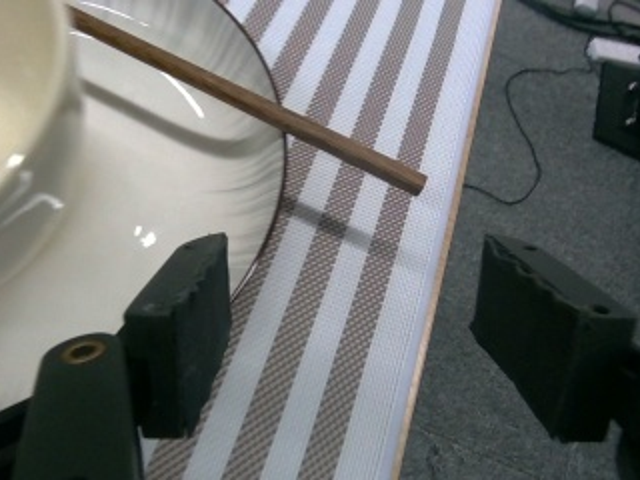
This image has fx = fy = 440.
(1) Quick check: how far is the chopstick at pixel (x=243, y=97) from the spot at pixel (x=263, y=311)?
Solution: 0.075 m
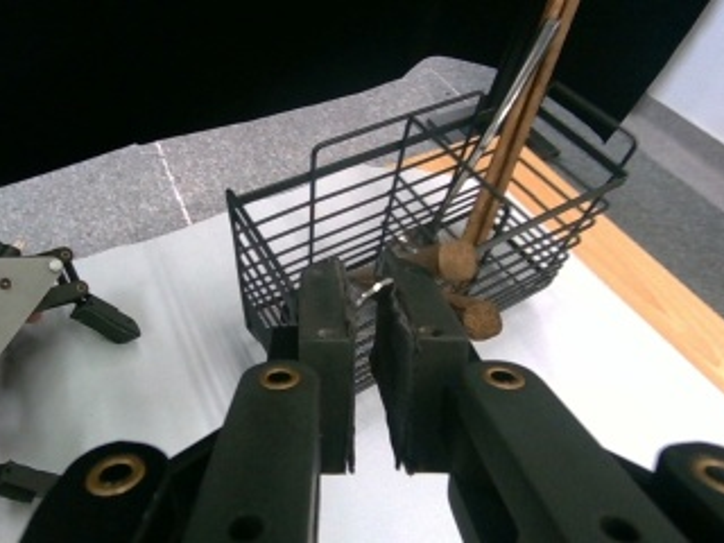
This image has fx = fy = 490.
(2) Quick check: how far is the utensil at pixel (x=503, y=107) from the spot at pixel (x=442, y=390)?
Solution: 0.254 m
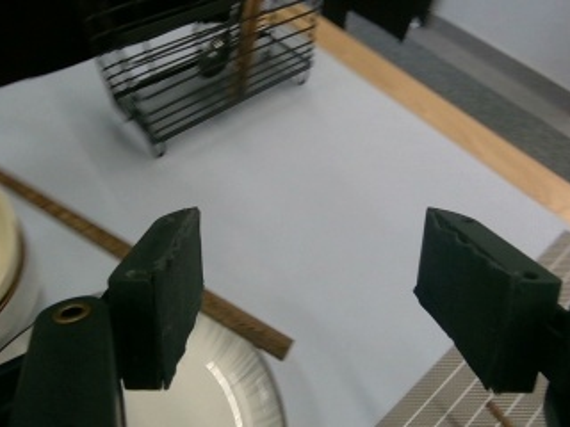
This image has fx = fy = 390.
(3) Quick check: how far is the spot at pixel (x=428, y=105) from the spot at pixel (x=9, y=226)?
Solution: 0.446 m
